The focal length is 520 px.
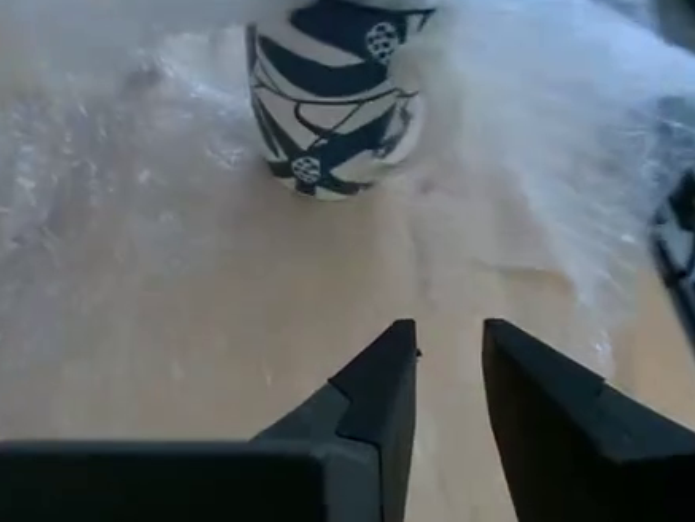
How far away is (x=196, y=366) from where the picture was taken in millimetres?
196

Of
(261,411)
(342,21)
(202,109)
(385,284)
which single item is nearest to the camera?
(342,21)

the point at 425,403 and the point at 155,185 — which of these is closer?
the point at 425,403

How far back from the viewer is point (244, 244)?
230mm

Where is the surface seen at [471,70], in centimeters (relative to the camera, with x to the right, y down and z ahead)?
(8.3, -12.7, 33.7)

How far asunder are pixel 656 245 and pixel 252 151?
0.224 metres

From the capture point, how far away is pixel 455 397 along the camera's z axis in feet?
0.666

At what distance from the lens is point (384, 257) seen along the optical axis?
0.237 m

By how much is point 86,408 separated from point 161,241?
0.073 metres

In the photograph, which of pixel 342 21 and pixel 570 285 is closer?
pixel 342 21

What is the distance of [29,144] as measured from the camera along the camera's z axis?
24.5 centimetres

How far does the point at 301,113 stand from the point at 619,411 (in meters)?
0.162

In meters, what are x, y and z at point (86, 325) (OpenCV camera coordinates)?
(-0.096, 0.024, 0.199)

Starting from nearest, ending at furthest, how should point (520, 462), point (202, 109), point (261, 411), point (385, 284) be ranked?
1. point (520, 462)
2. point (261, 411)
3. point (385, 284)
4. point (202, 109)

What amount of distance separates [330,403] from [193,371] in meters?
0.136

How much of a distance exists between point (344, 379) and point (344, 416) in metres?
0.012

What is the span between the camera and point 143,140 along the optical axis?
0.257 m

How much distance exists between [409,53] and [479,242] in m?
0.109

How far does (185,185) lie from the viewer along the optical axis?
0.244 m

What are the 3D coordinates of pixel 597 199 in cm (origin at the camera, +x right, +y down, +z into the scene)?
(14.4, -3.5, 28.5)

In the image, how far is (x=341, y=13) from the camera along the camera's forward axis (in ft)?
0.527

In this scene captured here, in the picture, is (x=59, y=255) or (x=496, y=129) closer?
(x=59, y=255)

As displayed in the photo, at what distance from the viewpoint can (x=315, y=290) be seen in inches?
8.73
